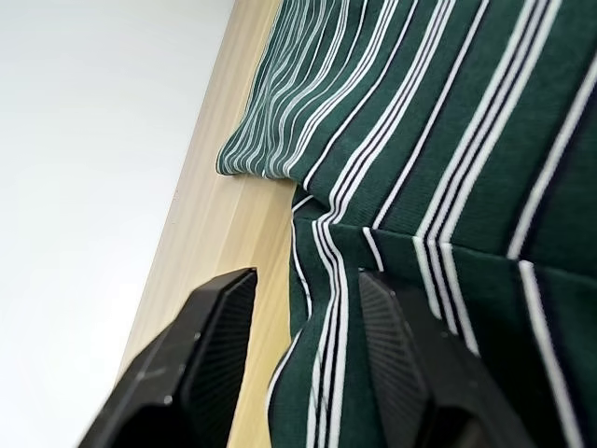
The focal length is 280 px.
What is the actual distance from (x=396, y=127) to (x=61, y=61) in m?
0.666

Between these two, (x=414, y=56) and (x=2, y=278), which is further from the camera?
(x=2, y=278)

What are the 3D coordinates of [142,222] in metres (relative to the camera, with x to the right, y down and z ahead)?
(-0.341, -0.043, 0.603)

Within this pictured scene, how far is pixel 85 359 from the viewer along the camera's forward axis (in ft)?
1.897

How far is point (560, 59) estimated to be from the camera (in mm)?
72

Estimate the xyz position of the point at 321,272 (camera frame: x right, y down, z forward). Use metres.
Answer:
(0.009, 0.013, 0.125)

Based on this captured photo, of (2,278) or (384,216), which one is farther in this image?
(2,278)

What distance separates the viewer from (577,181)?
6.5 centimetres

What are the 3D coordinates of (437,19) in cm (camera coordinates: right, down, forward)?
(5.4, -8.9, 11.2)

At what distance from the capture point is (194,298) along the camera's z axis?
7.3 cm

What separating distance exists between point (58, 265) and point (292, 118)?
58.5 centimetres

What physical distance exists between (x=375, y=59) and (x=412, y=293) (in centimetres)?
12.0

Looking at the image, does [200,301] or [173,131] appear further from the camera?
[173,131]

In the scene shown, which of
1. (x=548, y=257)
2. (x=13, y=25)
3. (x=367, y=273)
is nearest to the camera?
(x=548, y=257)

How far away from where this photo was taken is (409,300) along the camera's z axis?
0.239ft

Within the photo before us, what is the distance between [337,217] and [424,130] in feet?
0.141

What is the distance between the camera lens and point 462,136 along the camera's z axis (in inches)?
3.43

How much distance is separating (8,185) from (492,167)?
2.274ft

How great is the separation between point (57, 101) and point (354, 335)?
67.2 centimetres

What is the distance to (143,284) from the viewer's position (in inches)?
24.43

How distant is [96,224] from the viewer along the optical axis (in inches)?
21.95

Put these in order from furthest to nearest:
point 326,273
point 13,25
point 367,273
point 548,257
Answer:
point 13,25, point 326,273, point 367,273, point 548,257

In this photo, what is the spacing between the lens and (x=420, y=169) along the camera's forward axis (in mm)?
92
